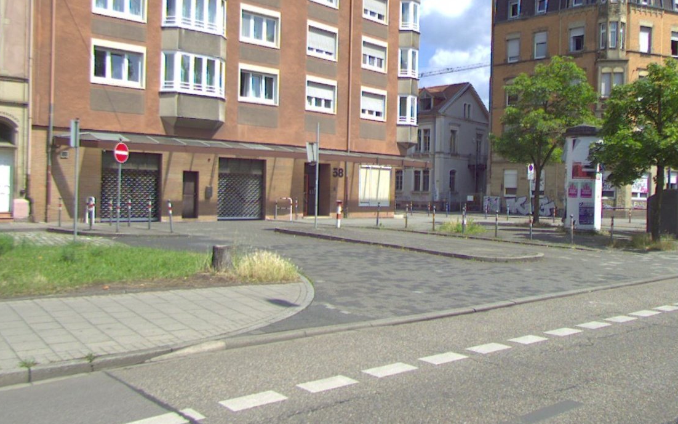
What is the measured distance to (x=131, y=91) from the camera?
25340mm

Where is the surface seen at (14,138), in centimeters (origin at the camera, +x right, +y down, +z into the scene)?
(-1200, -262, 2297)

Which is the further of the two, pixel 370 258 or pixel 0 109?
pixel 0 109

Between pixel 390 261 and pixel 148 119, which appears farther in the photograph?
pixel 148 119

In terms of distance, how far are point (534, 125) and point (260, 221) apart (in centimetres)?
1310

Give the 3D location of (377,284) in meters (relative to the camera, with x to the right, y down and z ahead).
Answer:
(0.68, 1.21, 10.63)

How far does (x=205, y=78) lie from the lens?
87.6 ft

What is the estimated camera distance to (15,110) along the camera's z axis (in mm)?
22871

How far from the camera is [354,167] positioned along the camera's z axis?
3328 cm

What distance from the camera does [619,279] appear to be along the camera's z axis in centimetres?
1215

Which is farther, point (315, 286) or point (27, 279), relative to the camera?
point (315, 286)

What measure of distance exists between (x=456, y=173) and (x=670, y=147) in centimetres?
3705

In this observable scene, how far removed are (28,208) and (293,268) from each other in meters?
15.1

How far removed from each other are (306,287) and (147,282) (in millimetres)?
2442

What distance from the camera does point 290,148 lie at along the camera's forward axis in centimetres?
2920

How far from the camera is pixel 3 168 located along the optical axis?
75.9 feet

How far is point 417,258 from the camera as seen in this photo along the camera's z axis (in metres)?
14.8

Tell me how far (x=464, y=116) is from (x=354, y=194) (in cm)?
2532

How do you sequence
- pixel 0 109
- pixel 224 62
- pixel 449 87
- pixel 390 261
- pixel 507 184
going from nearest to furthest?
1. pixel 390 261
2. pixel 0 109
3. pixel 224 62
4. pixel 507 184
5. pixel 449 87

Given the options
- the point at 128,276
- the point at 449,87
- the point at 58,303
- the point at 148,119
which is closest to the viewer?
the point at 58,303

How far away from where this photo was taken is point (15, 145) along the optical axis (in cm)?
2292

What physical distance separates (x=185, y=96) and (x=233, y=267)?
57.1 ft

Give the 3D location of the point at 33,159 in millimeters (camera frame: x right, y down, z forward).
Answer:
(-11498, -1912, 23389)
